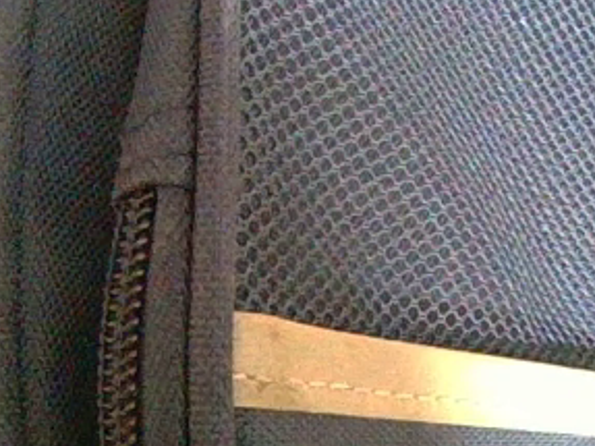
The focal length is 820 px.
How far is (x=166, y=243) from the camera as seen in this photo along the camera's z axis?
84 millimetres

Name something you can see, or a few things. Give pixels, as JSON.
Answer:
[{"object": "mesh panel", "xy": [506, 46]}]

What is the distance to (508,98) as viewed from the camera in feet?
0.371

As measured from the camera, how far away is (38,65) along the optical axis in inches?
3.47

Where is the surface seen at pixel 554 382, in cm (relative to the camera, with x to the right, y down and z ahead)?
(3.5, 2.2, 11.2)

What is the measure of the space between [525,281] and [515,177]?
1.4 cm

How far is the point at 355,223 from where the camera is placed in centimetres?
9.5

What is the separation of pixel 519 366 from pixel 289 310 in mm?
37

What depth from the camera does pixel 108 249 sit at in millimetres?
90

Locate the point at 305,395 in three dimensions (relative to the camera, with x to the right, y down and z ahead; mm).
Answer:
(1, 19, 91)

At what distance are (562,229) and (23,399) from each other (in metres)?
0.077

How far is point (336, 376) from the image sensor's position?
9.3 centimetres

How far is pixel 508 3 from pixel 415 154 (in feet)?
0.095

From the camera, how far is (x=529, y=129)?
0.116 metres

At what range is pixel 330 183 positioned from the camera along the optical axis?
9.3 cm
